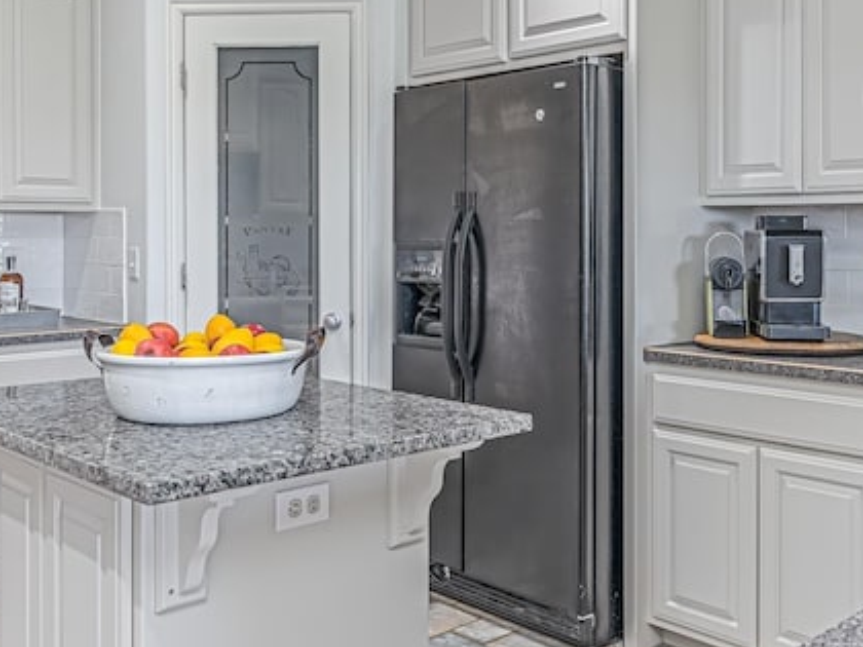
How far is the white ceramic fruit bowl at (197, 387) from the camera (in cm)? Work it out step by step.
Endpoints: (92, 364), (308, 366)
Actual size ≈ 38.5 cm
Apparent size = √((308 - 92)² + (366 - 364)²) = 216 px
Focal length ≈ 1050 px
Depth = focal length × actual size / apparent size = 1050 × 38.5 / 216 = 187.2 cm
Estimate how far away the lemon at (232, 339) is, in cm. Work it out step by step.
Endpoints: (212, 343), (253, 341)
Actual size ≈ 7.5 cm
Apparent size = √((253 - 212)² + (343 - 341)²) = 41 px
Depth = focal length × actual size / apparent size = 1050 × 7.5 / 41 = 192.1 cm
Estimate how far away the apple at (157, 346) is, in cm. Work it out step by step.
Endpoints: (135, 346), (175, 349)
Actual size ≈ 7.2 cm
Apparent size = √((175 - 135)² + (349 - 346)²) = 40 px
Depth = focal length × actual size / apparent size = 1050 × 7.2 / 40 = 189.0 cm
